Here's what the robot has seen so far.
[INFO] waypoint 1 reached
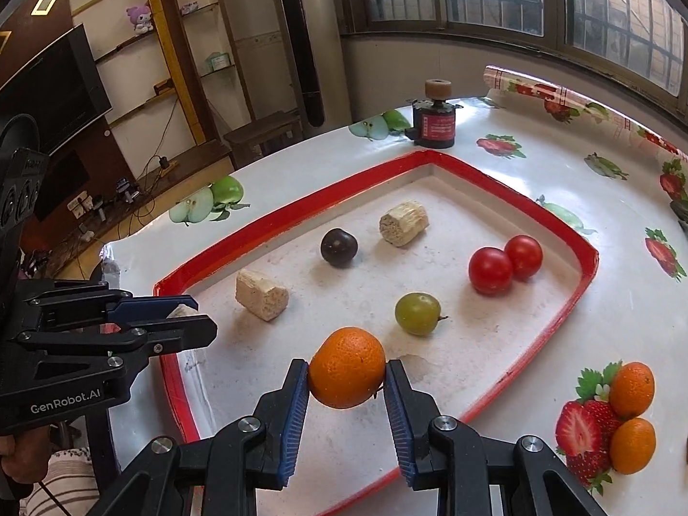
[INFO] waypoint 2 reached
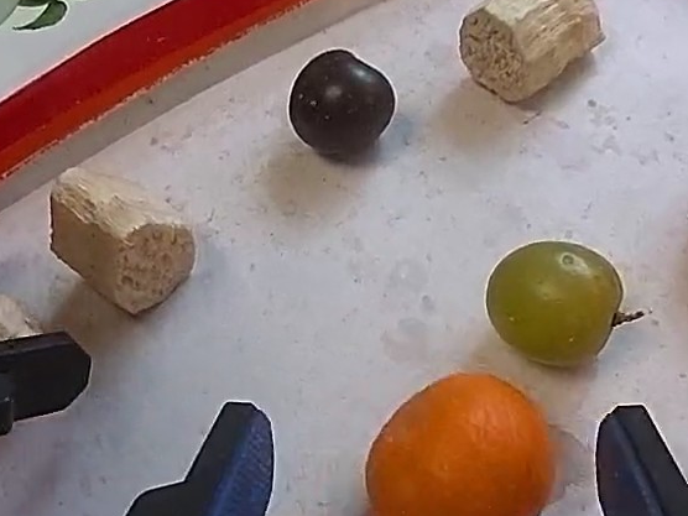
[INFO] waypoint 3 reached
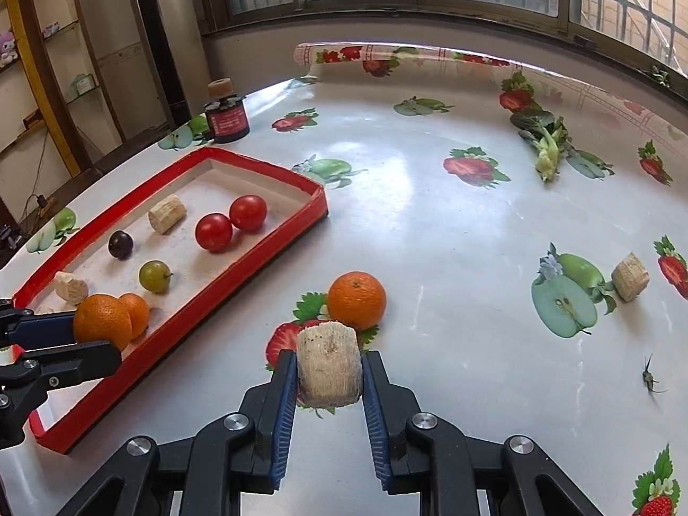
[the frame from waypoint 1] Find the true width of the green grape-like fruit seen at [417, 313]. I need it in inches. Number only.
1.1
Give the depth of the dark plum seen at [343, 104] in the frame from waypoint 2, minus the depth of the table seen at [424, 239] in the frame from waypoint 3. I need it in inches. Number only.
-2.3
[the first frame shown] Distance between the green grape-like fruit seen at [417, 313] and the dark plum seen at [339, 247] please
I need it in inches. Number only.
3.1
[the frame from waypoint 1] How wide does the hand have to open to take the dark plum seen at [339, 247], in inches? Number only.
1.1
